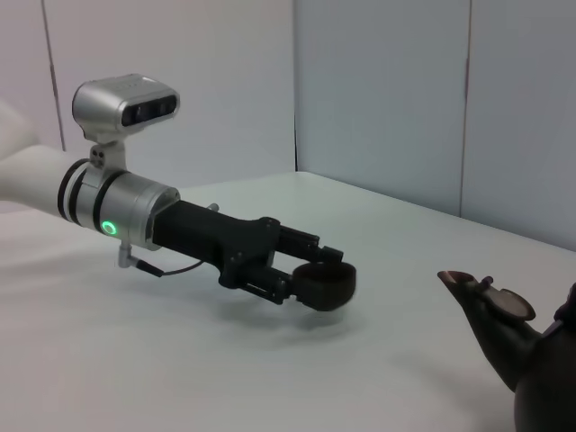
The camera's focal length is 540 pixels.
Can you tell how far the point at x=524, y=38 is from the camera (centimetres)? Return JSON. -> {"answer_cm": 59}
Camera-to-point at x=257, y=85 range (centimetres)? Return JSON. -> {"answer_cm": 93}
Which object has the greater depth, the point at x=174, y=58 or the point at x=120, y=107? Return JSON. -> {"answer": "point at x=174, y=58"}
Estimate the camera's range to the point at x=291, y=372. Report lengths in centimetres. Return JSON. -> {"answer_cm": 38}
Is the camera closer to the point at x=346, y=406 than to the point at x=334, y=340? Return JSON. -> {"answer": true}
The point at x=346, y=406 is how far from the point at x=174, y=58 (centimetres)? Return JSON. -> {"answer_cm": 66}
Between the point at x=524, y=38 and the point at x=257, y=85, what's the distance (centimetres)? Return JSON. -> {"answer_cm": 46}
